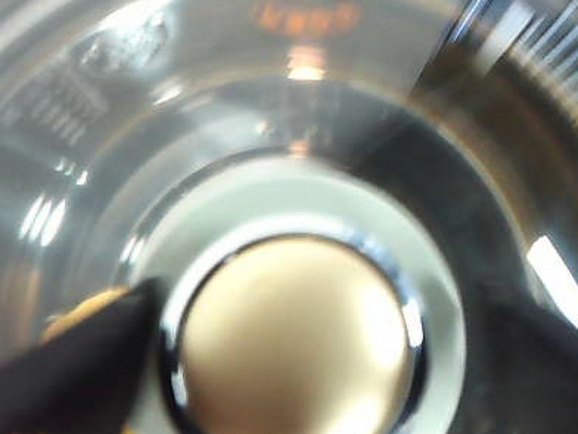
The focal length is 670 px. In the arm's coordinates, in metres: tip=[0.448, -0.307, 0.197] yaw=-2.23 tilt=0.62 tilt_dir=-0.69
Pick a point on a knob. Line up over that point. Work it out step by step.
Knob: pixel (294, 359)
Spot straight below the gripper: (317, 297)
Gap right in the picture ≈ -0.004 m
Gap up in the picture ≈ -0.011 m
Picture right, in the arm's axes = (cos(yaw), sin(yaw)) = (cos(-2.23), sin(-2.23)) = (-0.612, -0.790)
Picture up, in the arm's axes = (-sin(yaw), cos(yaw)) = (0.790, -0.612)
Move = gap right × picture right + gap up × picture up = -0.004 × (-0.612, -0.790) + (-0.011) × (0.790, -0.612) = (-0.006, 0.010) m
New position = tip + move = (0.448, -0.307) + (-0.006, 0.010) = (0.442, -0.297) m
Distance to move = √((-0.006)² + 0.010²) = 0.012 m
Already lined up (within 0.02 m)? 0.012 < 0.02, so yes
